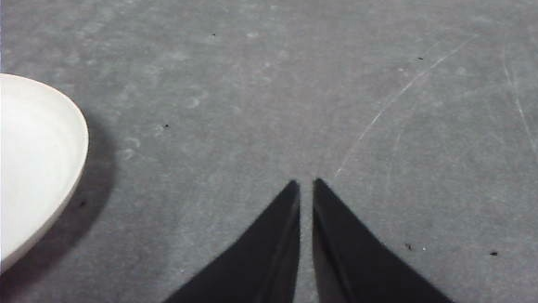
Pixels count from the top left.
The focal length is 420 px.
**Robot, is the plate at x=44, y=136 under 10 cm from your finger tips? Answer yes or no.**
no

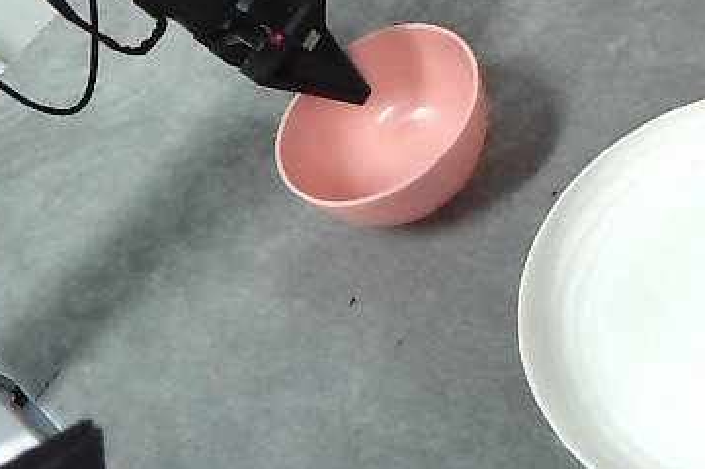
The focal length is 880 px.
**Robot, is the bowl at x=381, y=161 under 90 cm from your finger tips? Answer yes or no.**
yes

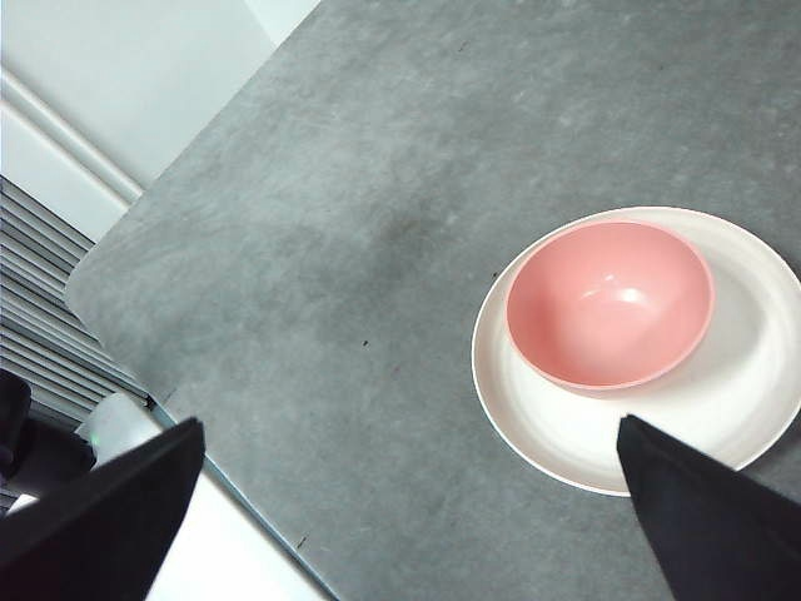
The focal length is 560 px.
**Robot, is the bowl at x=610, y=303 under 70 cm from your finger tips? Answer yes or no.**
yes

